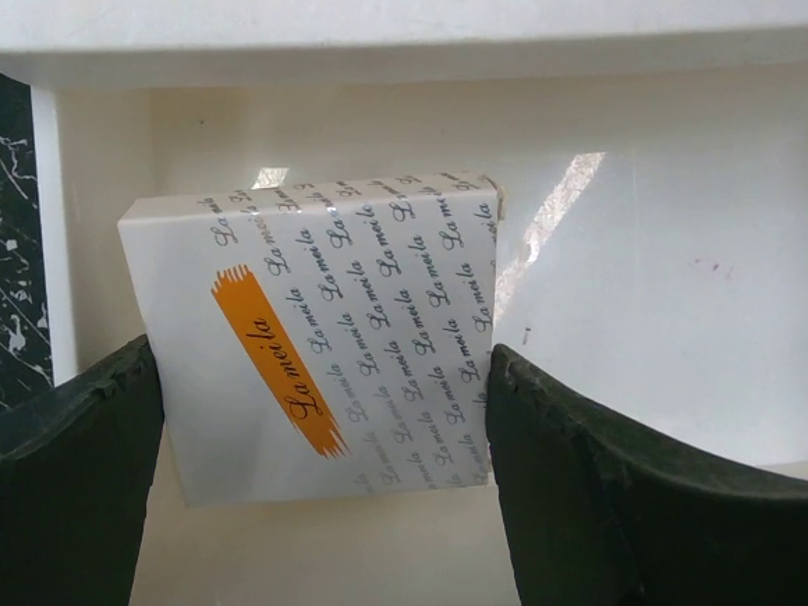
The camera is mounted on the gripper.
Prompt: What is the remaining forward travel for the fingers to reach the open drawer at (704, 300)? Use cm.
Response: 4

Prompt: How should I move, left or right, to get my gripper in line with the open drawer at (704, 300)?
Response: right

